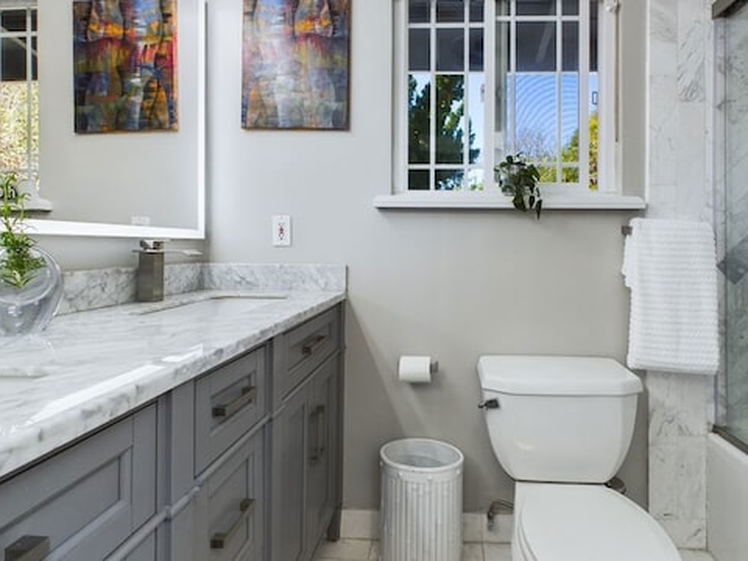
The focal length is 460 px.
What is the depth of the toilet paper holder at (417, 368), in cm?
159.8
